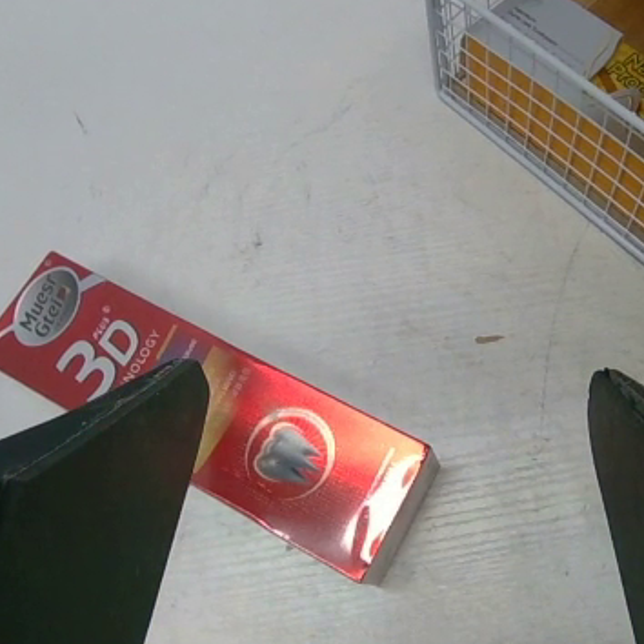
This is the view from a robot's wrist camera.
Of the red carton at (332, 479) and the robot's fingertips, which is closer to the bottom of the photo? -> The red carton at (332, 479).
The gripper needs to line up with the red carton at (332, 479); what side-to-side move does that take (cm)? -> Left by 3 cm.
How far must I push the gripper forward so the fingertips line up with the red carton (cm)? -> 4 cm.
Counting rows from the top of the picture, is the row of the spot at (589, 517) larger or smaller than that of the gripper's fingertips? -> Larger.
